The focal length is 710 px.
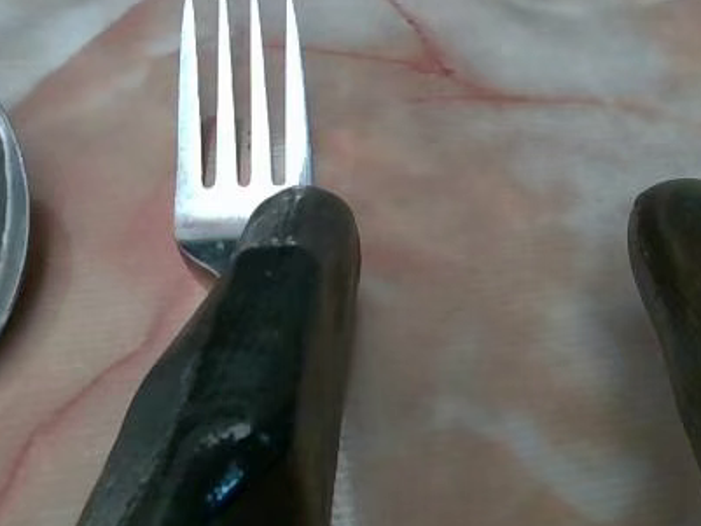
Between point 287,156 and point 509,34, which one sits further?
point 509,34

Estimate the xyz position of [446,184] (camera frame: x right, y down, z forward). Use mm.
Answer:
(18, -14, 128)

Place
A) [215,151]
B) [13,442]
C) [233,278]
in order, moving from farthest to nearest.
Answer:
[215,151] > [13,442] > [233,278]

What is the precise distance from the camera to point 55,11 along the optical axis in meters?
0.146

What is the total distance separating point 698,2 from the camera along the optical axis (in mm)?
165

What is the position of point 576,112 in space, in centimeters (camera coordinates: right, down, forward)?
(4.6, -3.1, 14.0)

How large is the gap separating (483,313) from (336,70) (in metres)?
0.059

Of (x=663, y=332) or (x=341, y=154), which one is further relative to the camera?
(x=341, y=154)

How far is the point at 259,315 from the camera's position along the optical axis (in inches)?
2.65

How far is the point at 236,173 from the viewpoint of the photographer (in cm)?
12.0

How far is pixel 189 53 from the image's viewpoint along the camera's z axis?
0.457 feet

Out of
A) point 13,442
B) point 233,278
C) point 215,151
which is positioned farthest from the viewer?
point 215,151

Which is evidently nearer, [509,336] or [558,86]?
[509,336]

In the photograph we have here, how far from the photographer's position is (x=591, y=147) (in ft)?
0.445

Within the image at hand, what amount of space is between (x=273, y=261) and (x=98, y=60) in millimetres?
83

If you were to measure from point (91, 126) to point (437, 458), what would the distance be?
84 mm

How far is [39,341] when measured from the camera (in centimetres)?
10.7

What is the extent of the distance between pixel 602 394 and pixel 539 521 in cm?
2.2

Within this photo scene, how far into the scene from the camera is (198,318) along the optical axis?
75mm

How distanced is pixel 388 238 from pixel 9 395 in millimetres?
61

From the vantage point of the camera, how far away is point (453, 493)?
99mm

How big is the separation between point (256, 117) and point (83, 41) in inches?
1.71

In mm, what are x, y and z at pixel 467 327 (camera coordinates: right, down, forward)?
(19, 10, 112)
